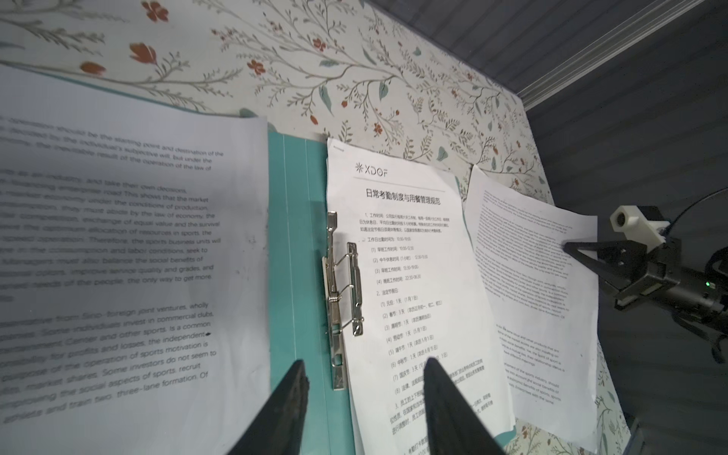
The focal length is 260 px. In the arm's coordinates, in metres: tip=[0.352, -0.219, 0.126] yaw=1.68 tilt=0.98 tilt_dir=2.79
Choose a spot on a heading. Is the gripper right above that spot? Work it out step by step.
Heading: at (404, 197)
Going straight down, the gripper lands at: (274, 357)
Gap right in the image ≈ 0.126 m
Gap up in the image ≈ 0.150 m
Image right, in the arm's axes = (cos(yaw), sin(yaw)) = (cos(1.68), sin(1.68)) = (-0.109, 0.994)
Image up, in the arm's axes = (-sin(yaw), cos(yaw)) = (-0.994, -0.109)
Move = gap right × image right + gap up × image up = 0.126 × (-0.109, 0.994) + 0.150 × (-0.994, -0.109) = (-0.163, 0.109) m
New position = tip + move = (0.352, -0.219) + (-0.163, 0.109) = (0.189, -0.110) m
Distance to move = √((-0.163)² + 0.109²) = 0.196 m
Lined up (within 0.02 m)? 0.196 ≥ 0.02, so no
